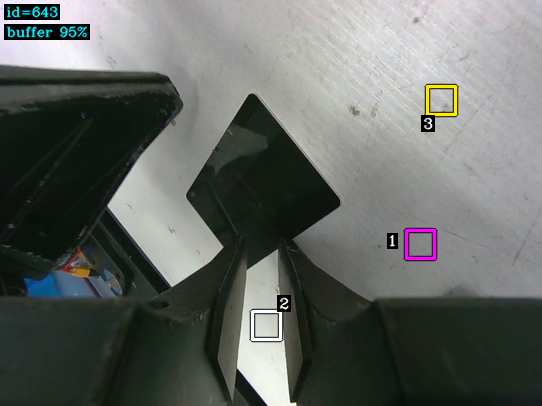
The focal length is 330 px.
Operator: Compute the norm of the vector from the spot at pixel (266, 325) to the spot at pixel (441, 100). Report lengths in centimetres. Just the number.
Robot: 15.4
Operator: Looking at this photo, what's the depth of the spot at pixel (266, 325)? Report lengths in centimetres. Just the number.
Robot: 19.4
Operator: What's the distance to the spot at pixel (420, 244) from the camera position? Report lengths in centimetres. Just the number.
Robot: 10.7
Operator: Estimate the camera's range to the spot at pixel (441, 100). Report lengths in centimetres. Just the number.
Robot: 8.5
